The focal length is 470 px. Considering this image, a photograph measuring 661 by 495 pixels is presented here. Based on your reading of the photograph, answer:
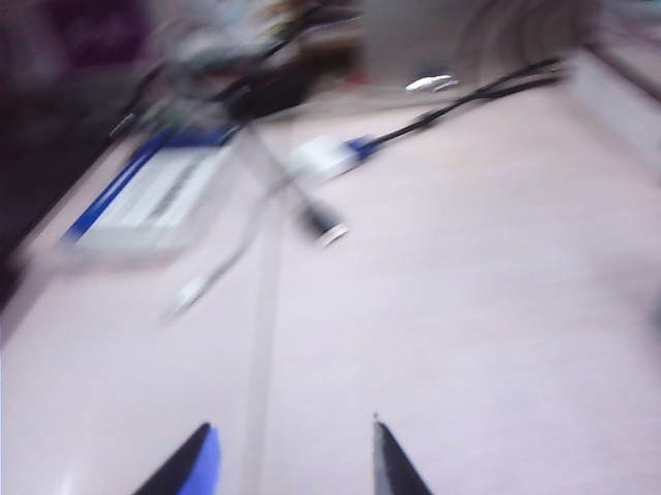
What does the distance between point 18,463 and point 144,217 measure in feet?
0.651

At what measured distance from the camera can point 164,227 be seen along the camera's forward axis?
377 mm

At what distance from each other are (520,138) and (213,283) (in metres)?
0.323

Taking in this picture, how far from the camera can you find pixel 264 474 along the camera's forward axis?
23.7 cm

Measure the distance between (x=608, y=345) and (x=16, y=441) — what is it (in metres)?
0.345

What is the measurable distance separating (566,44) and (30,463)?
0.625 m

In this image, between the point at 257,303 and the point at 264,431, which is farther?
the point at 257,303

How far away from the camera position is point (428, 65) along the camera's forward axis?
56.7cm

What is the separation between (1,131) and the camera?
1.788 feet

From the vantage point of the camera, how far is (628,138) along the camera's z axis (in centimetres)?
43.1

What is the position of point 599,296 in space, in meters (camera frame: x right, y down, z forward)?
(0.165, 0.030, 0.298)

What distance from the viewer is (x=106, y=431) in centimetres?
26.7

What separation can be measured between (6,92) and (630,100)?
657 mm

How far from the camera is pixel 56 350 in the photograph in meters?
0.321

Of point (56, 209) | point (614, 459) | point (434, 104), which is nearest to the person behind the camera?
point (614, 459)

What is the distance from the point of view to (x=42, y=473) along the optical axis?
0.826ft

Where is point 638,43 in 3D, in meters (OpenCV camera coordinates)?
(0.269, -0.185, 0.421)

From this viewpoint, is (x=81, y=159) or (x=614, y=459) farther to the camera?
(x=81, y=159)

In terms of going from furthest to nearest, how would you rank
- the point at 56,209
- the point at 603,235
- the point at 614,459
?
the point at 56,209
the point at 603,235
the point at 614,459

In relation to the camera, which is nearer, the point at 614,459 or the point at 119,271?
the point at 614,459

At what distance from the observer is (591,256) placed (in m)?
0.326

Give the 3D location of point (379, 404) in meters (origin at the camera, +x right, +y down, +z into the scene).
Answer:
(0.022, 0.086, 0.258)

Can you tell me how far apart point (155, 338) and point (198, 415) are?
0.074 meters
